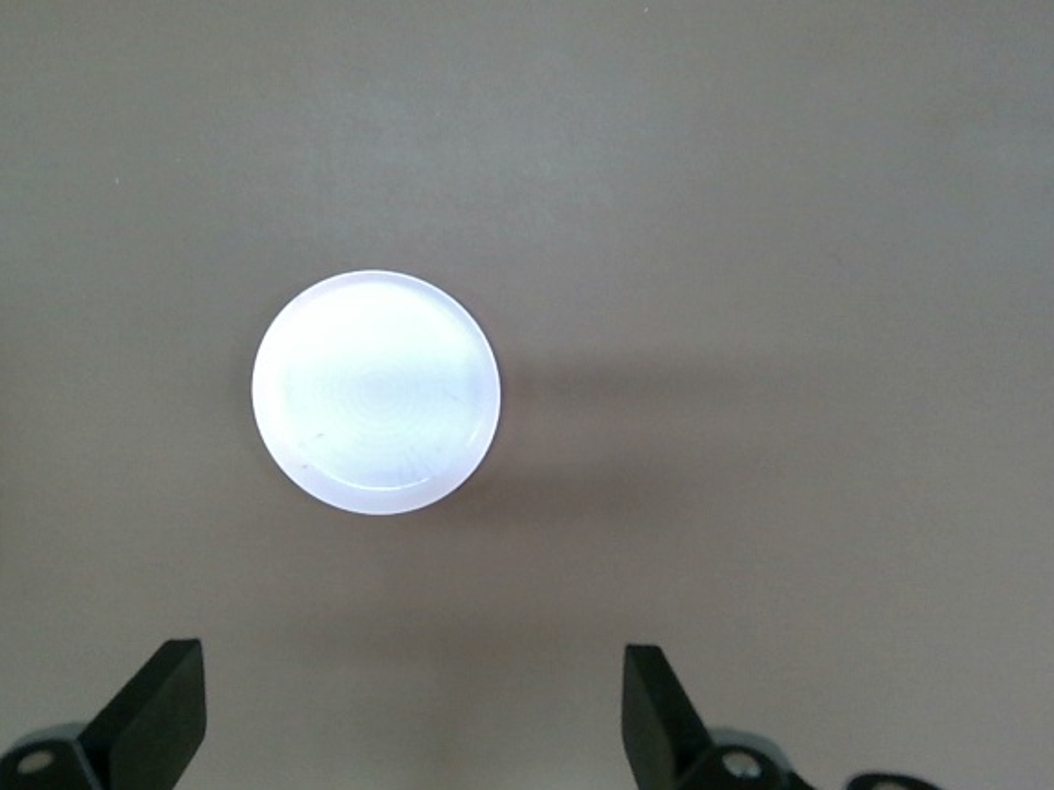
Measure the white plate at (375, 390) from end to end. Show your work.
True span ≈ 18.7 cm
Endpoints: (251, 392), (501, 392)
Span in the image = 501 − 251 = 250 px
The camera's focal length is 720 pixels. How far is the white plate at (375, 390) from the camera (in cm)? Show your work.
Depth = focal length × true span / span in the image = 720 × 18.7 / 250 = 53.9 cm
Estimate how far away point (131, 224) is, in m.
0.53
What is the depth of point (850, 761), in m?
0.60
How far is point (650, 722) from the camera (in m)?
0.13
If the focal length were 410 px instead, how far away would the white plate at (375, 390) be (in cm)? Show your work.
Depth = focal length × true span / span in the image = 410 × 18.7 / 250 = 30.7 cm
